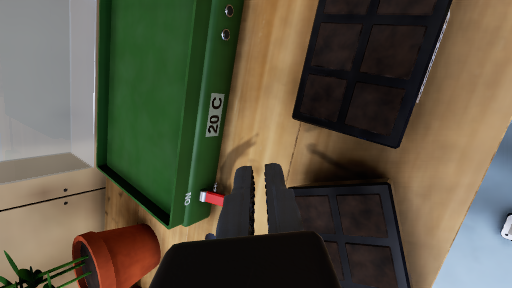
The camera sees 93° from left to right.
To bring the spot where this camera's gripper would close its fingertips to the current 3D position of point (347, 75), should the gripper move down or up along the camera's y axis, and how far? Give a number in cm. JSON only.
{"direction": "up", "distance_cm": 7.5}

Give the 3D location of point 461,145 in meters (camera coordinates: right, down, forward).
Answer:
(0.157, 0.001, 0.186)

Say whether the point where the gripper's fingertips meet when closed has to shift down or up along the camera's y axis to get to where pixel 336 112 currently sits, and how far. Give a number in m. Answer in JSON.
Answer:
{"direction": "up", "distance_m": 0.047}

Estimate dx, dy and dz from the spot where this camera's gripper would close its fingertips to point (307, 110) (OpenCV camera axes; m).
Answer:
(0.042, -0.051, 0.042)

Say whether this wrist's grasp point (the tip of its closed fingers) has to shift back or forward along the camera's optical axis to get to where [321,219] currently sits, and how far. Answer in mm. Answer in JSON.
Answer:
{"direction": "forward", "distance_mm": 44}

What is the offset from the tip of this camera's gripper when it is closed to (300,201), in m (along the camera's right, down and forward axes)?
(0.038, 0.031, 0.055)

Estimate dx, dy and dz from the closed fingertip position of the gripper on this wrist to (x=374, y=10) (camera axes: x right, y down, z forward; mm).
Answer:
(82, -116, 5)

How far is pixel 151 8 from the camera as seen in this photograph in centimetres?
31.8

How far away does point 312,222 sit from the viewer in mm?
217

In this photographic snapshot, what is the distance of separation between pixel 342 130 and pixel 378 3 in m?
0.092

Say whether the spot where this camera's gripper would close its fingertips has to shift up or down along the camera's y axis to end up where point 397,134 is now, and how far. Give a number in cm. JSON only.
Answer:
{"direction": "up", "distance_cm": 2.8}

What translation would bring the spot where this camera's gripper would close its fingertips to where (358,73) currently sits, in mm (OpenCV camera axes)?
(75, -75, 16)

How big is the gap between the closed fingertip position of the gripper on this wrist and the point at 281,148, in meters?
0.120

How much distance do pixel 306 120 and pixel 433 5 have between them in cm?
11.1

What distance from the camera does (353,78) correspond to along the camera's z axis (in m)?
0.186

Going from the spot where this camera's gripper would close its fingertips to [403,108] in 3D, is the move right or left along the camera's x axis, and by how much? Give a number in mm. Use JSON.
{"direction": "right", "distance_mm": 99}

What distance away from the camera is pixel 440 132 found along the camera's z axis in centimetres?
19.3

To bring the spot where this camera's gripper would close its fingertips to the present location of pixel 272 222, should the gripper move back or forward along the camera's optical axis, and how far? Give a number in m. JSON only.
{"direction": "back", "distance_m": 0.064}

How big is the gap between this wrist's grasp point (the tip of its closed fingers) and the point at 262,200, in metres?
0.149

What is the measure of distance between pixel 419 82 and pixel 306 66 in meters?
0.084
